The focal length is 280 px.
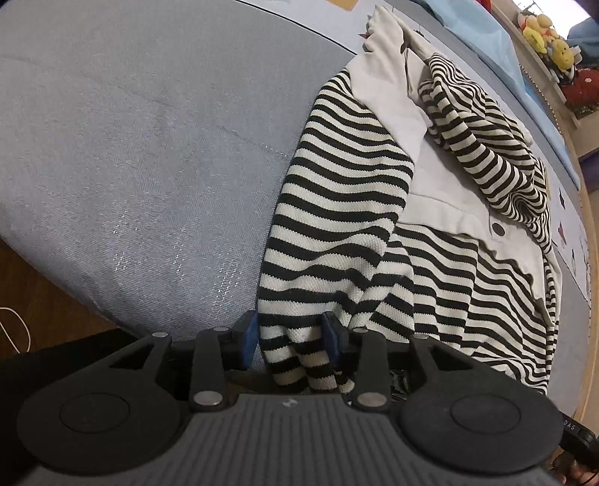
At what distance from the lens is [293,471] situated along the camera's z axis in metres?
0.040

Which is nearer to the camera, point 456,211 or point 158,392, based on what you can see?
point 158,392

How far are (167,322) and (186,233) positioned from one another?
0.183 ft

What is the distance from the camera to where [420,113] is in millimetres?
249

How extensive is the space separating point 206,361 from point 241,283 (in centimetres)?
9.6

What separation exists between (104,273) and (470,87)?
454 mm

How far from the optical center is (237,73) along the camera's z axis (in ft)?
0.686

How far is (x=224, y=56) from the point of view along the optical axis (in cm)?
20.8

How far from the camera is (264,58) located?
0.224 m

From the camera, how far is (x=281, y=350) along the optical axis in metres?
0.155

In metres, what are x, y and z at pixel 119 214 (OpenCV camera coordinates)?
(-0.111, -0.024, 0.153)

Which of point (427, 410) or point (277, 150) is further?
point (277, 150)

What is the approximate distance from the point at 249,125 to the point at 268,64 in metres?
0.084

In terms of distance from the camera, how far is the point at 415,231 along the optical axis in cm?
22.1

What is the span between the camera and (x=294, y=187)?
0.182 metres

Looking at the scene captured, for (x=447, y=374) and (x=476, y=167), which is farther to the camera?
(x=476, y=167)

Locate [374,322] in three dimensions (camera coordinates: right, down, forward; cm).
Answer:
(5.0, 4.3, 16.3)

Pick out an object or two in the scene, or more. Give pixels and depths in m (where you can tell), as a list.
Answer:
- light blue sheet (467, 18)
- grey bed cover (149, 149): 0.168 m
